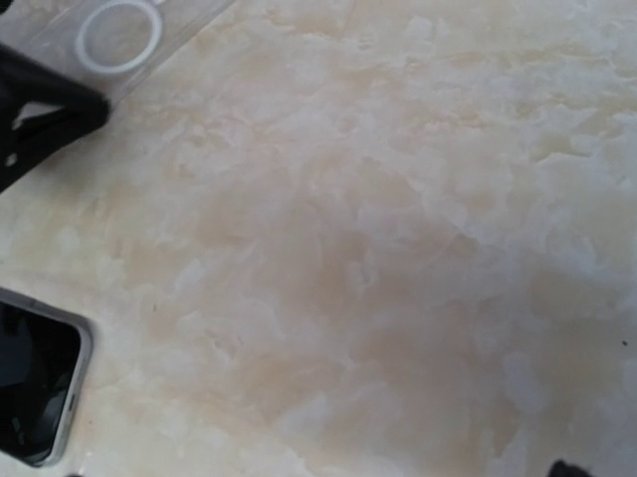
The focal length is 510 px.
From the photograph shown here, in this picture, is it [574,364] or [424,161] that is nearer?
[574,364]

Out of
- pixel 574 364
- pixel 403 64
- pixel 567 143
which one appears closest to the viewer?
pixel 574 364

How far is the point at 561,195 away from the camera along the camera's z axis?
0.694ft

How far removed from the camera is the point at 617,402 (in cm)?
17.7

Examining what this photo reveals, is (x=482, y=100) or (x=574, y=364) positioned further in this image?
(x=482, y=100)

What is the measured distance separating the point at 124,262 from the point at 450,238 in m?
0.154

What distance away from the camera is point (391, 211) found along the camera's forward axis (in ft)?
0.734

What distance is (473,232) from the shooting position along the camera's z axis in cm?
21.3

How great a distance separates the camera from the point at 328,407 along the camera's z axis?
7.80 inches

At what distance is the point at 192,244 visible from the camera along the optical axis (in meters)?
0.236

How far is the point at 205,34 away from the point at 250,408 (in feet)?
0.696

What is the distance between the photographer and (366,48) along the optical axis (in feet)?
0.850

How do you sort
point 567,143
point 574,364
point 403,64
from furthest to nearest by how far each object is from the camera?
1. point 403,64
2. point 567,143
3. point 574,364

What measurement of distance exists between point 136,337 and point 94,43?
0.200 metres

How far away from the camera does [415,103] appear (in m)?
0.242

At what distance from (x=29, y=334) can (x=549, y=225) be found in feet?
0.812

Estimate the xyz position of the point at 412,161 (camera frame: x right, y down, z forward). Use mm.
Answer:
(46, -36, 231)

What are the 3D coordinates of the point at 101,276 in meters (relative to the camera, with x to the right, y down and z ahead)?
(-0.105, 0.019, 0.239)

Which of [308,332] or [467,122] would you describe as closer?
[308,332]

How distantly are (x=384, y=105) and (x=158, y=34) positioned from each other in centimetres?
15.2

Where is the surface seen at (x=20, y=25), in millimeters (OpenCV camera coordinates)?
(-219, -159, 331)

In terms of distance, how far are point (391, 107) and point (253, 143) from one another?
7.1cm

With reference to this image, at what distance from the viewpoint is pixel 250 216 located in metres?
0.236
